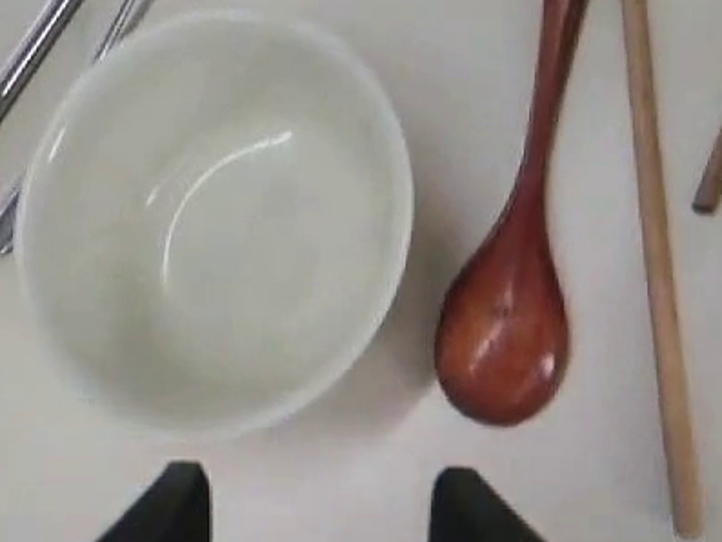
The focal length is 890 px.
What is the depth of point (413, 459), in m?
0.285
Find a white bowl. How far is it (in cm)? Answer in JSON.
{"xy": [215, 230], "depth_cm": 31.9}
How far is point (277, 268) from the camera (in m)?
0.307
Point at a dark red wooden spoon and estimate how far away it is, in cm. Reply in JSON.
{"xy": [502, 335], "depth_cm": 26.0}
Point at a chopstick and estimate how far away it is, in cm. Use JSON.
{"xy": [635, 17], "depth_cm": 28.2}
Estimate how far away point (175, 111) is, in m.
0.302
